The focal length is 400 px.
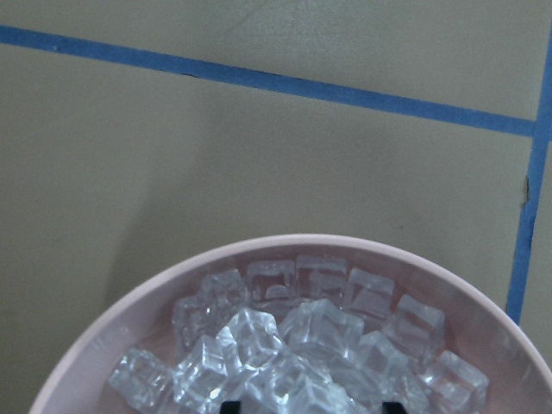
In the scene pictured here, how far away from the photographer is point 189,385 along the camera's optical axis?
0.176 metres

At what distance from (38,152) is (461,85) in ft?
0.814

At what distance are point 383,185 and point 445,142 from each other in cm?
4.5

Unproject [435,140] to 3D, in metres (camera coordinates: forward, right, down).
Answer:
(0.237, 0.094, -0.039)

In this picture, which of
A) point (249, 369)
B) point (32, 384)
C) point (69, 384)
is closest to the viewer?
point (69, 384)

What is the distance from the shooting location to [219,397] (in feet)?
0.569

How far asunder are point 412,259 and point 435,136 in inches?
4.89

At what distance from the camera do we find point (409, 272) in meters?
0.155

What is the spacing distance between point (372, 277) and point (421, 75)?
130 mm

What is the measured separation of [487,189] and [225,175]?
0.156 m

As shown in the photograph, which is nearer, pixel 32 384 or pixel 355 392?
pixel 355 392

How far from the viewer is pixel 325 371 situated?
176 millimetres

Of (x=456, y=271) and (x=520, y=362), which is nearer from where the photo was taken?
(x=520, y=362)

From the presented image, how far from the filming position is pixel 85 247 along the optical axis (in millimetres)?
226

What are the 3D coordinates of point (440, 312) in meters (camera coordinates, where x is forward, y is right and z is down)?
(0.174, 0.071, 0.047)

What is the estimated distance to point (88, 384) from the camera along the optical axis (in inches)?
6.22

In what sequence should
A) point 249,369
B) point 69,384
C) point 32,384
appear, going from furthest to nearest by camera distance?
point 32,384, point 249,369, point 69,384

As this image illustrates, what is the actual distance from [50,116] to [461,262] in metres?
0.253

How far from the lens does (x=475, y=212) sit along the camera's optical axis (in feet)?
0.782

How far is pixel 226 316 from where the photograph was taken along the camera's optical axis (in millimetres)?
182

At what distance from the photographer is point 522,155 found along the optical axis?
24.0cm

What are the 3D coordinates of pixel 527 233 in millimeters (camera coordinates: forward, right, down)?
(240, 151, 17)
